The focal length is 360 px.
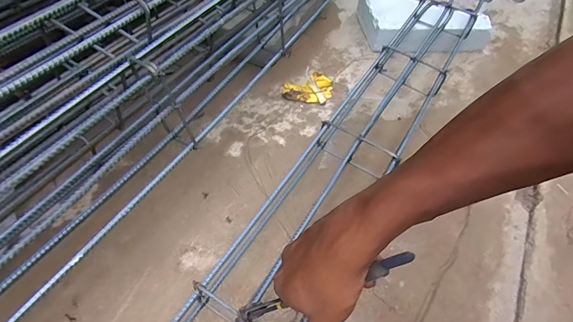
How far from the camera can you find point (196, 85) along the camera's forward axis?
50.5 cm

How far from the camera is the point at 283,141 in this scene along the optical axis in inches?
31.42

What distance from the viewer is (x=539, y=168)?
0.20m

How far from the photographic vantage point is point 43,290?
1.316 feet

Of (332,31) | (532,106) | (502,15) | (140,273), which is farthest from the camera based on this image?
(502,15)

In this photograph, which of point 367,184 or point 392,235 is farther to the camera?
point 367,184

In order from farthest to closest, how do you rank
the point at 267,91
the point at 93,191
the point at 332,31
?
the point at 332,31 → the point at 267,91 → the point at 93,191

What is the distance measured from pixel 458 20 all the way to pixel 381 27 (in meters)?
0.23

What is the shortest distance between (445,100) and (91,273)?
886 mm

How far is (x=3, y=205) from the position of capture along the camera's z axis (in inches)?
18.76

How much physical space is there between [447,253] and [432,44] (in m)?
0.63

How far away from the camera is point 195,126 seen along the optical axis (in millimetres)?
808

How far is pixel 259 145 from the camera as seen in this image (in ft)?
2.58

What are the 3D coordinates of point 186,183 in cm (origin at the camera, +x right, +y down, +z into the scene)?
(-19.5, 4.3, 70.6)

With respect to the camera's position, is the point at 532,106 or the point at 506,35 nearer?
the point at 532,106

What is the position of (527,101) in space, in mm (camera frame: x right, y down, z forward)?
(124, -31, 185)

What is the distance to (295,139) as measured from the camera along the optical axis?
80.7 cm

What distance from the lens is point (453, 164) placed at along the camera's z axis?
204 millimetres

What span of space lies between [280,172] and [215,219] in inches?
6.58

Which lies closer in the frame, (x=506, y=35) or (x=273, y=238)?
(x=273, y=238)

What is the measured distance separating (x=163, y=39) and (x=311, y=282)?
0.39 metres

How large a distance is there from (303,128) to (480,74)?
22.79 inches

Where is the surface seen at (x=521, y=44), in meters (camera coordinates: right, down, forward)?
(0.765, -0.378, 1.174)
